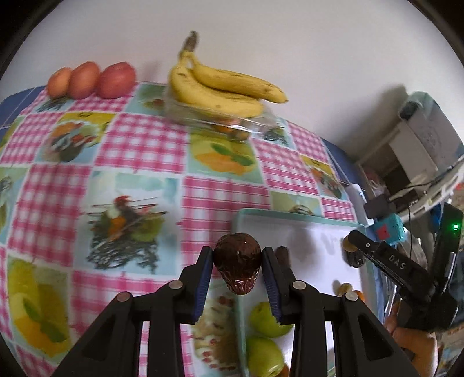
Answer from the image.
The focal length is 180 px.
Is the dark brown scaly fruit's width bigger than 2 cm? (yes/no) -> Yes.
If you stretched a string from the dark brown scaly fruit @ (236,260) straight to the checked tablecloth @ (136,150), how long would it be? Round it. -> 19 cm.
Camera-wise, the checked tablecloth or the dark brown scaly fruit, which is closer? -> The dark brown scaly fruit.
